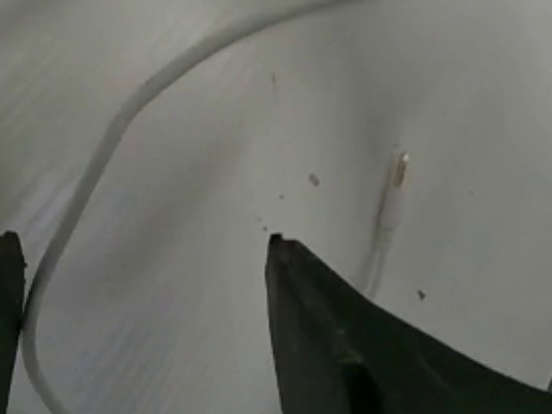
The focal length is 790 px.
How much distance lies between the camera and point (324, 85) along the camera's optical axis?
27.0 centimetres

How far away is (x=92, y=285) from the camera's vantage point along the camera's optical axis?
0.20 meters

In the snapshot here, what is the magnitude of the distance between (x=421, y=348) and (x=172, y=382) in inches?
5.35

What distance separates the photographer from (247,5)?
9.39 inches

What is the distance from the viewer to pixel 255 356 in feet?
0.81

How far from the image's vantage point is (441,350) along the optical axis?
9.4 cm

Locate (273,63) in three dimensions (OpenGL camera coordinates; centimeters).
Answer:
(-0.1, 4.5, -24.9)

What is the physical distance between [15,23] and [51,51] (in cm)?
1.2

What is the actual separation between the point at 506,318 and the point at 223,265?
193 mm

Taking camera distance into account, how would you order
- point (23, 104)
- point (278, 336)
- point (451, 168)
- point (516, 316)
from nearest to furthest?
point (278, 336), point (23, 104), point (451, 168), point (516, 316)

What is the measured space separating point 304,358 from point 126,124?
10.5 cm

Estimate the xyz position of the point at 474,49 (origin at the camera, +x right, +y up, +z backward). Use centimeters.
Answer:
(8.5, 6.9, -35.2)

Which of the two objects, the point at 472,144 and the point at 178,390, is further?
the point at 472,144

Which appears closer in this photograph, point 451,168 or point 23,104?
point 23,104

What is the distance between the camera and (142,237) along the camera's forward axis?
0.21m

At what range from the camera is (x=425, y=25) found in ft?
1.05

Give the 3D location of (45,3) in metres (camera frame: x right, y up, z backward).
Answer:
(-0.055, 0.049, -0.183)

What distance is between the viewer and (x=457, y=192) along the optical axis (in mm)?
343

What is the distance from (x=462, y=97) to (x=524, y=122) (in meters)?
0.06

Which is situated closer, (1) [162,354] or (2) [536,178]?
(1) [162,354]

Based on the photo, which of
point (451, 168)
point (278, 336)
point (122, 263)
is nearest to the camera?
point (278, 336)

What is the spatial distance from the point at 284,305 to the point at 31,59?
9.2cm

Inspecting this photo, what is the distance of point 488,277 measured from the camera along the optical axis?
0.36 meters
